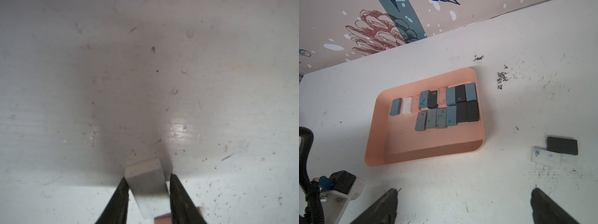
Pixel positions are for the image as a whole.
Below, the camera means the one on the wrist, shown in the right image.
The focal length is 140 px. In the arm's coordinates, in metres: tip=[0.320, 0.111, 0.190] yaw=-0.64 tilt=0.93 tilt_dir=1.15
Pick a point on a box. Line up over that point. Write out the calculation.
Box: pixel (431, 141)
Going straight down, the gripper lands at: (491, 190)
Gap right in the image: about -0.130 m
Gap up in the image: about 0.095 m
Image right, in the arm's axes = (cos(yaw), sin(yaw)) = (cos(-0.64), sin(-0.64)) = (0.802, -0.597)
Image up, in the arm's axes = (-sin(yaw), cos(yaw)) = (0.597, 0.802)
Move = gap right * image right + gap up * image up = -0.130 * (0.802, -0.597) + 0.095 * (0.597, 0.802) = (-0.048, 0.154) m
New position = tip + move = (0.320, 0.111) + (-0.048, 0.154) = (0.272, 0.265) m
Distance to move = sqrt((-0.048)^2 + 0.154^2) = 0.161 m
Already lined up (within 0.02 m)? 0.161 >= 0.02, so no
